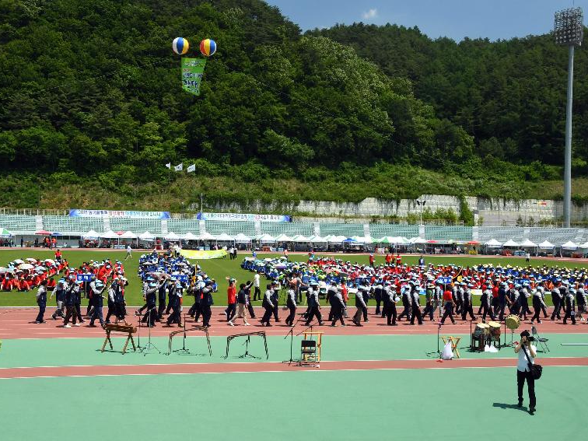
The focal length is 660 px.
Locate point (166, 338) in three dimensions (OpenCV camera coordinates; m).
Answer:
(-3.72, 3.44, 19.28)

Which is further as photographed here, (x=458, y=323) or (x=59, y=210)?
(x=59, y=210)

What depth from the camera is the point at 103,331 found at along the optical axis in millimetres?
20273

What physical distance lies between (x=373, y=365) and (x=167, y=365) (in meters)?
4.99

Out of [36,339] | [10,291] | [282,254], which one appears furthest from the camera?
[282,254]

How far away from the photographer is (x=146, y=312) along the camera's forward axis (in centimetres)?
2250

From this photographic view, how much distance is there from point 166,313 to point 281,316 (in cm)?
435

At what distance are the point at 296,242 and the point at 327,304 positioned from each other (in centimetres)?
4576

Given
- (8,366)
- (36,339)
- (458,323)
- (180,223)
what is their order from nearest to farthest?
(8,366)
(36,339)
(458,323)
(180,223)

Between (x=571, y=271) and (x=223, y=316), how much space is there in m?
21.2

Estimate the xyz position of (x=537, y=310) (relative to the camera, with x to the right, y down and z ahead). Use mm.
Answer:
(9010, 3335, 24317)

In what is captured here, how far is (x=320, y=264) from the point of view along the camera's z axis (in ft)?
124

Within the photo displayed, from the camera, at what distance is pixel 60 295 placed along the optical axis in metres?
22.3

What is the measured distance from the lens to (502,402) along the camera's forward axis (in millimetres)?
12968

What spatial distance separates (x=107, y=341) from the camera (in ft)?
59.8

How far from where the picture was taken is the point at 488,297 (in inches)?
940

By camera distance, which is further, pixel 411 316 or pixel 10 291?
pixel 10 291

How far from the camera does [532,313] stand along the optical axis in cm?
2701

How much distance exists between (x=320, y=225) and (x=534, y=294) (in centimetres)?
5394

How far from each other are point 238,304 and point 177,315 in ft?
7.78

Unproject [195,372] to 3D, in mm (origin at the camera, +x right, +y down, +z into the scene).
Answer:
(-2246, 3462, 15113)

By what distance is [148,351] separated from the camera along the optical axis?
17311 mm

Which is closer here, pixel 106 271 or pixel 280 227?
pixel 106 271
